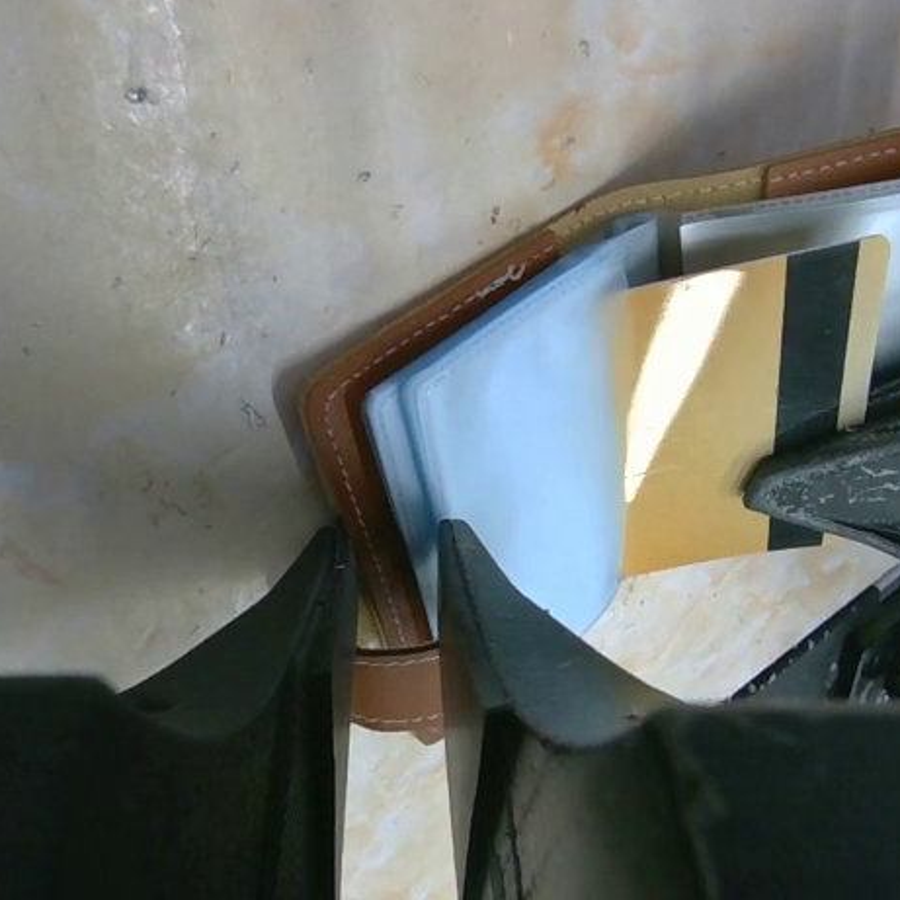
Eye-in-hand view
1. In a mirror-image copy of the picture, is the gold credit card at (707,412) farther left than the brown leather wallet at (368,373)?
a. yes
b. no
a
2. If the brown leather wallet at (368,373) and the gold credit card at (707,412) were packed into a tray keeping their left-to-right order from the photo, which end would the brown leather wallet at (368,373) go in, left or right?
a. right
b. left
b
